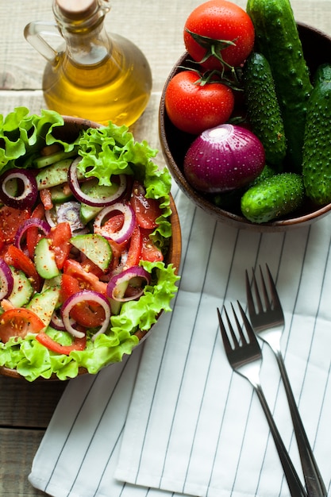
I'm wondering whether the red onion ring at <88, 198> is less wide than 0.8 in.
Nope.
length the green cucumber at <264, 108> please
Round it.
About 4 in.
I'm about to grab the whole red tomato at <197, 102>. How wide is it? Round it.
About 2 in.
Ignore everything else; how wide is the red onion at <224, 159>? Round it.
About 3 in.
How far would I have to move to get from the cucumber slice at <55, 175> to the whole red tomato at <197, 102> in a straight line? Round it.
About 6 in.
